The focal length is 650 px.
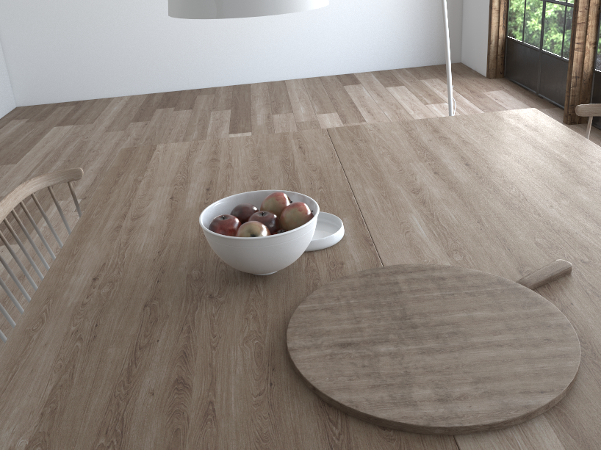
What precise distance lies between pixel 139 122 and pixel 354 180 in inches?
176

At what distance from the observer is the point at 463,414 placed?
1.17 m

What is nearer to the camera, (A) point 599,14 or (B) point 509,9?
(A) point 599,14

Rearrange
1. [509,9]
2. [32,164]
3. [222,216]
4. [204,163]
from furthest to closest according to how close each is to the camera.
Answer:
[509,9] → [32,164] → [204,163] → [222,216]

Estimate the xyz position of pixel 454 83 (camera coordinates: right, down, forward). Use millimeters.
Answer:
(1565, -1452, 6740)

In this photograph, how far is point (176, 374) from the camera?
1353 mm

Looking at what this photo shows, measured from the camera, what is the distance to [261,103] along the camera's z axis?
6629 millimetres

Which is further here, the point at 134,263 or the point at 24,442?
the point at 134,263

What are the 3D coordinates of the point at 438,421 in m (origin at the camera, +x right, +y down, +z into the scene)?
(0.24, 0.34, 1.16)

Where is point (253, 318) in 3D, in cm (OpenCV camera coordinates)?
(-11, 22, 153)

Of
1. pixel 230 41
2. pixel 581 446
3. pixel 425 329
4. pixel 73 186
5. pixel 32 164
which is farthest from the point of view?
pixel 230 41

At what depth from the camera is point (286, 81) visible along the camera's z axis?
7473mm

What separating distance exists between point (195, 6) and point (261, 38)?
5.95 m

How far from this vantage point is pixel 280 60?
748cm

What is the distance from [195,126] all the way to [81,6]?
2.37m

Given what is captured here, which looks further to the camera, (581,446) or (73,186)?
(73,186)

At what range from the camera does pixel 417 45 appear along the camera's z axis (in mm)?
7533

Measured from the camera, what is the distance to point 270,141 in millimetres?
2819

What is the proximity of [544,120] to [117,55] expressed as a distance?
5.68m

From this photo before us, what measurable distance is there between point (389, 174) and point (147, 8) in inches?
223

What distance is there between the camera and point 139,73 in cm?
740

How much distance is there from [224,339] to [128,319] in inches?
10.5

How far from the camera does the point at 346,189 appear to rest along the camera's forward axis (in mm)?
2241
